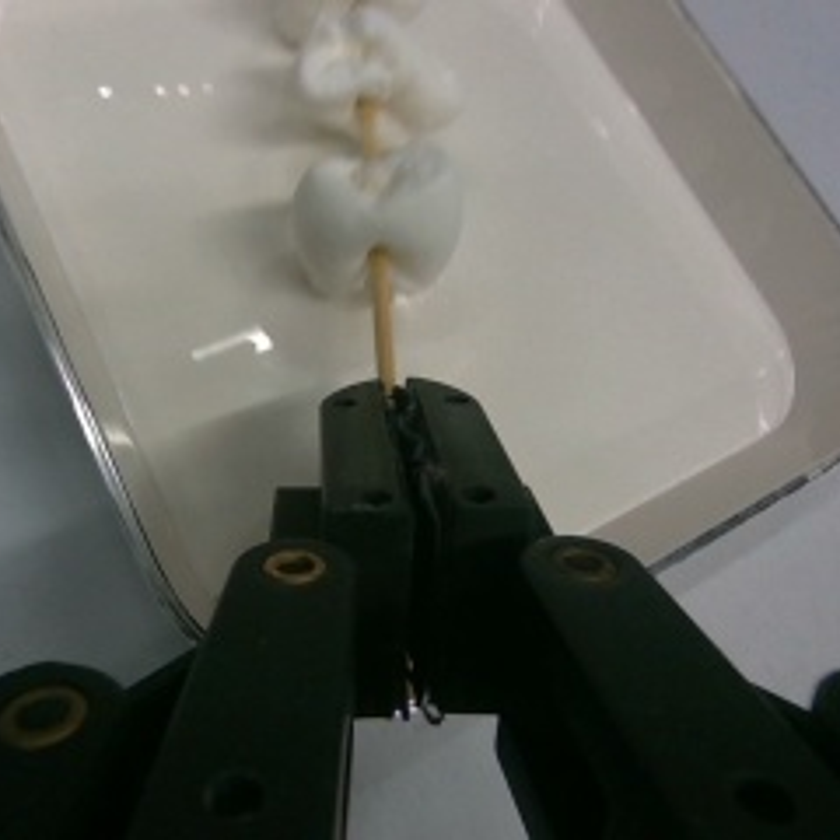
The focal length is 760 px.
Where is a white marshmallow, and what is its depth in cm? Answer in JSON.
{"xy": [379, 201], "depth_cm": 10.1}
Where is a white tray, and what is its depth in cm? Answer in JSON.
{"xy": [652, 316], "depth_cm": 15.2}
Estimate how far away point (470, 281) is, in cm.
14.2
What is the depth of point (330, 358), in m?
0.128
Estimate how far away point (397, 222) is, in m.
0.101
